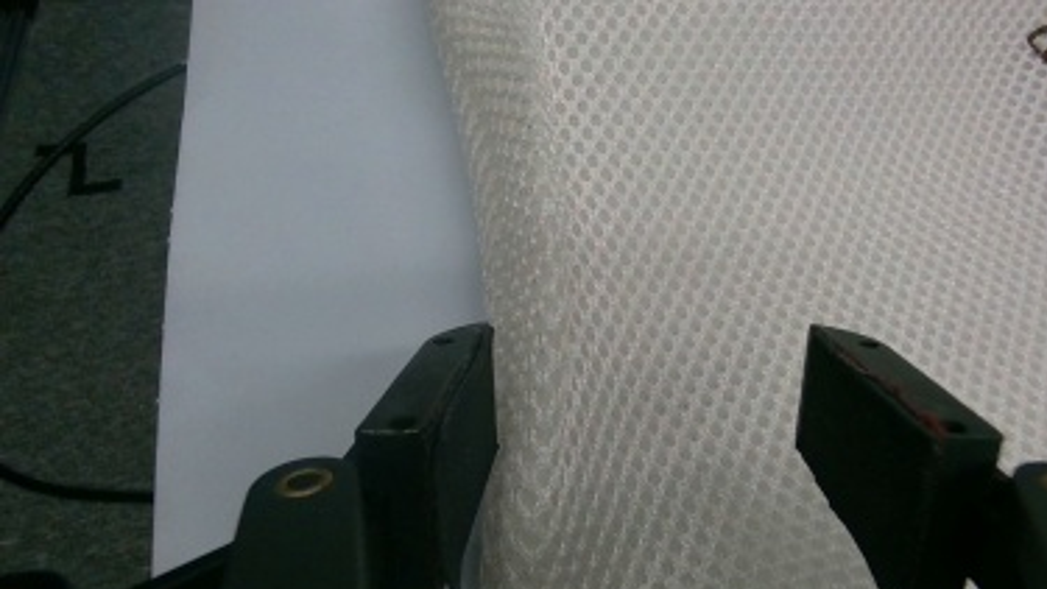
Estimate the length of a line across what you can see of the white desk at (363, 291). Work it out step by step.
Real size ≈ 6.8 cm
Edge pixels: (168, 281), (477, 297)
Size in pixels = √((477 - 168)² + (297 - 281)²) = 309 px
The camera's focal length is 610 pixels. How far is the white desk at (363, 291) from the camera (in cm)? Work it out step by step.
Distance from the camera = focal length · real size / size in pixels = 610 · 6.8 / 309 = 13.4 cm
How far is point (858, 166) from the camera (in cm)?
16.2
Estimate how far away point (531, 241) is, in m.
0.138
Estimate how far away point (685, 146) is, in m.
0.157
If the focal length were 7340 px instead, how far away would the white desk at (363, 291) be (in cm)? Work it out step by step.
Distance from the camera = focal length · real size / size in pixels = 7340 · 6.8 / 309 = 161.5 cm
